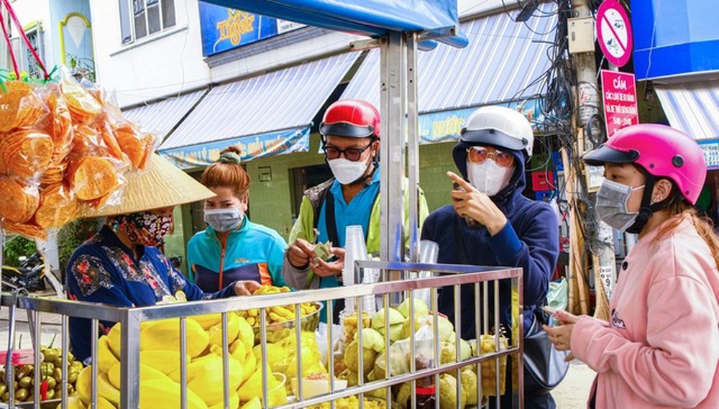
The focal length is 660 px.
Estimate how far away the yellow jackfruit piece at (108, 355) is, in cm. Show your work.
Edge pixels: (105, 336), (105, 373)
Real span ≈ 7.3 cm
Span in pixels = 373 − 336 = 37 px
Distance = focal length × real span ÷ span in pixels = 660 × 7.3 ÷ 37 = 130.2 cm
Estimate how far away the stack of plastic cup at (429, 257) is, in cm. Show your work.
Edge pixels: (430, 240), (422, 300)
Real span ≈ 21.6 cm
Span in pixels = √((430 − 422)² + (300 − 240)²) = 61 px
Distance = focal length × real span ÷ span in pixels = 660 × 21.6 ÷ 61 = 233.7 cm
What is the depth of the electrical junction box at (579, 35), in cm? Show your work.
Edge pixels: (581, 17), (581, 53)
Real span ≈ 36.5 cm
Span in pixels = 53 − 17 = 36 px
Distance = focal length × real span ÷ span in pixels = 660 × 36.5 ÷ 36 = 669.2 cm
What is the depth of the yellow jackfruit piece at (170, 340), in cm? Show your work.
Edge pixels: (140, 330), (209, 340)
Real span ≈ 13.7 cm
Span in pixels = √((209 − 140)² + (340 − 330)²) = 70 px
Distance = focal length × real span ÷ span in pixels = 660 × 13.7 ÷ 70 = 129.2 cm
